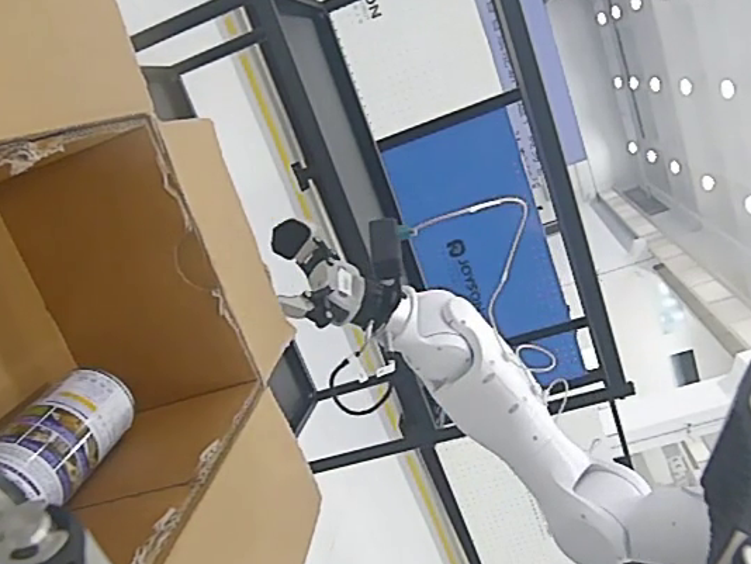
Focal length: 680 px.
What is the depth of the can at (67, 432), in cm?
47.6
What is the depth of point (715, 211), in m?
6.449
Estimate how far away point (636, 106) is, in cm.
640.0
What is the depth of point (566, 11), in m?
6.205
